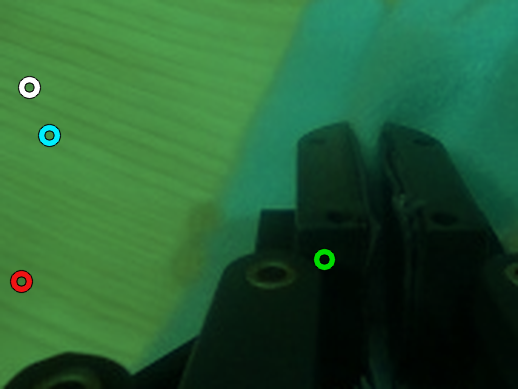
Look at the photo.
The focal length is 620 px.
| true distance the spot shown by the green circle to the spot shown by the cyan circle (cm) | 11.4 |
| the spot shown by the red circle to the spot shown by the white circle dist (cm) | 5.8 |
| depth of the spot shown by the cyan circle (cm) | 16.9 |
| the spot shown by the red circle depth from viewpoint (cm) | 15.3 |
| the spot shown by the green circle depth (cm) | 7.7 |
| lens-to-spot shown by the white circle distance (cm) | 17.8 |
